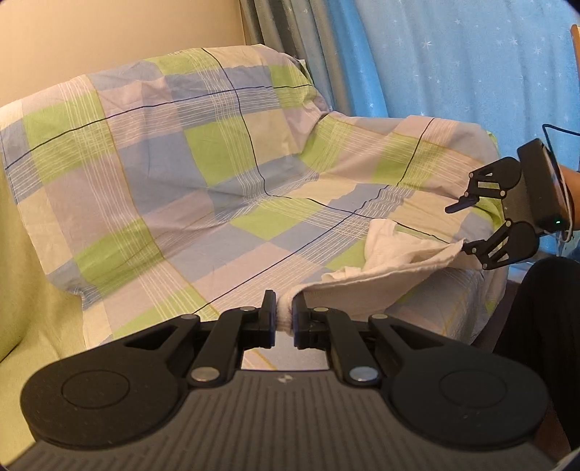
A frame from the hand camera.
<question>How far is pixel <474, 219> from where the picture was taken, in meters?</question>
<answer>0.460 m</answer>
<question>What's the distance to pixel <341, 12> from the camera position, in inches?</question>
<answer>25.9 in</answer>
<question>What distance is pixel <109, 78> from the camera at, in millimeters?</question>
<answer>412 mm</answer>
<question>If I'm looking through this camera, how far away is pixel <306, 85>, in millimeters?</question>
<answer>774 mm</answer>
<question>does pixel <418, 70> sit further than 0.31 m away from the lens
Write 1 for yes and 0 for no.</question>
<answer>1</answer>
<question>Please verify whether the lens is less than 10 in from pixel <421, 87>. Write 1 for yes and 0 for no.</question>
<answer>0</answer>
